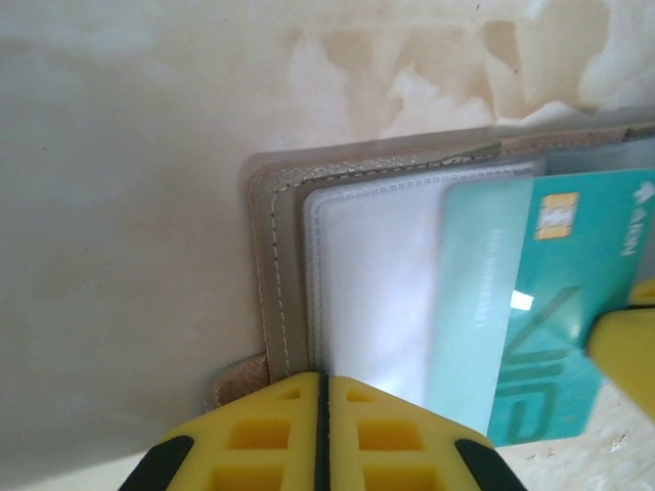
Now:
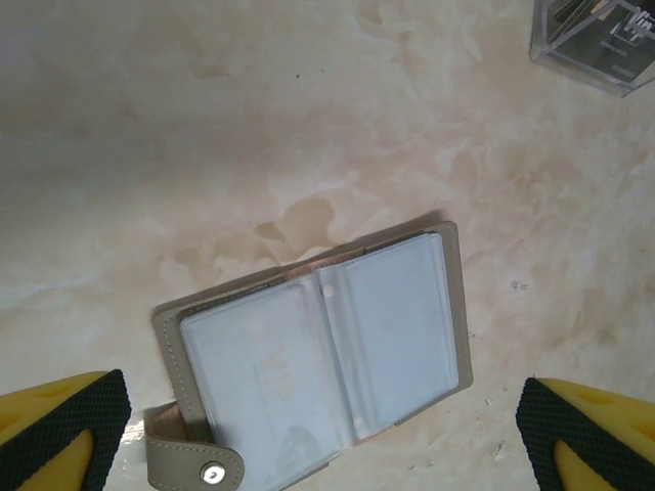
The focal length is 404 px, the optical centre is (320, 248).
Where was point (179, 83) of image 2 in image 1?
out of view
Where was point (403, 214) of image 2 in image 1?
out of view
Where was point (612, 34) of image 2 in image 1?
out of view
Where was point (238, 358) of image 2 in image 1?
[399, 288]
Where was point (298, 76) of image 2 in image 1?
out of view
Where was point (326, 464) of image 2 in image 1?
hidden
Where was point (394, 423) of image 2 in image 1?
hidden
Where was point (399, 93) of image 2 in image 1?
out of view
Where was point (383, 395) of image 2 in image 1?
hidden
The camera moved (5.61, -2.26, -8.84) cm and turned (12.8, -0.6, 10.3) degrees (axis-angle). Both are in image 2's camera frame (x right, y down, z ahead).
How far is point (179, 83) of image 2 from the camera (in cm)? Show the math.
Match in image 1: out of view, so can't triangulate
Estimated depth: about 15.8 cm
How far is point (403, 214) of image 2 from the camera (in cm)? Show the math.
Match in image 1: out of view, so can't triangulate
Estimated depth: about 21.4 cm
